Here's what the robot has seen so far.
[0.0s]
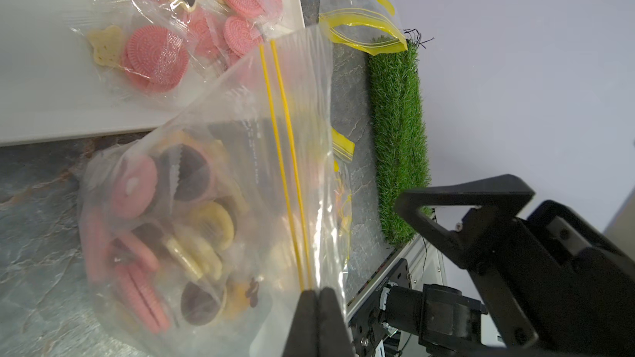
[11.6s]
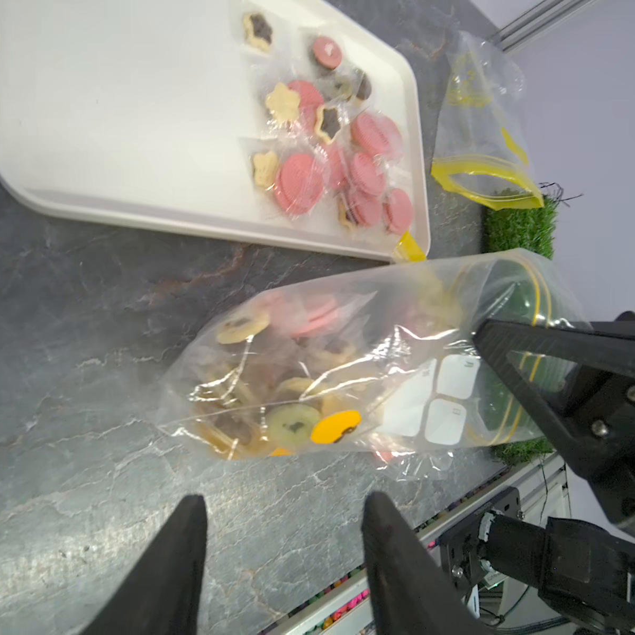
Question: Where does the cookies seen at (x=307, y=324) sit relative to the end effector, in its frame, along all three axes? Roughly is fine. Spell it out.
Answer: Right by one inch, up by zero inches, forward by four inches.

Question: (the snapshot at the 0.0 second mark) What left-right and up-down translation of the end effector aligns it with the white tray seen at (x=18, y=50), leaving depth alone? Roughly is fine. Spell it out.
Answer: Left by seven inches, up by three inches.

